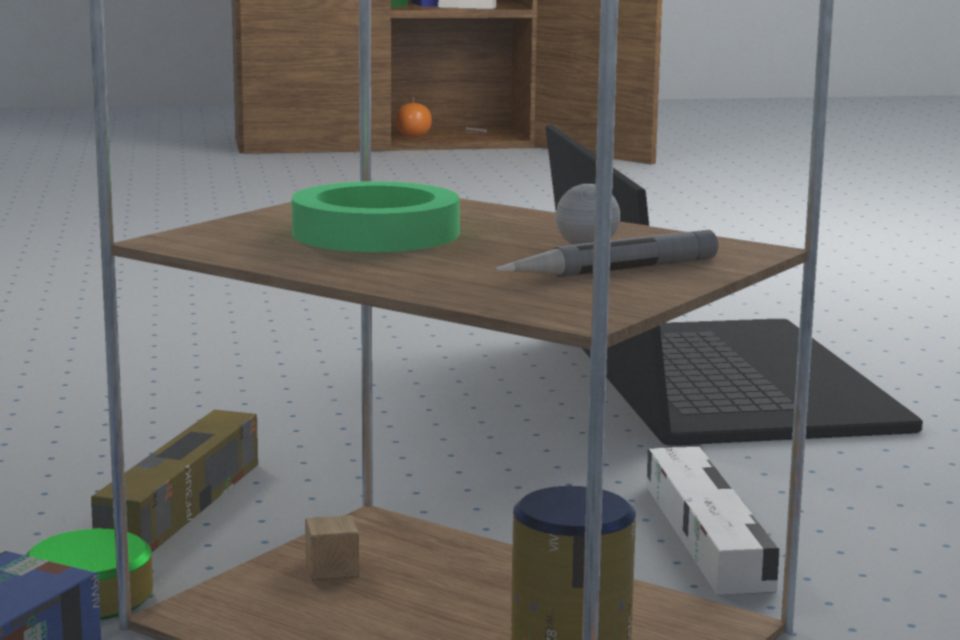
For this photo, is the marker near (621, 254) or the cube near (332, 547) closer to the camera?
marker
For this image, is the camera closer to point (179, 62) or not, when compared with point (109, 233)?
No
What's the distance to the box near (183, 476) from the camera position? [cm] Digits only.
127.6
Tell me the distance from the viewpoint to point (304, 586). [cm] Digits only.
116.6
In this image, which is closer: point (269, 614) or point (145, 368)?
point (269, 614)
Depth comparison between point (508, 230) and point (112, 97): which is farther?
point (112, 97)
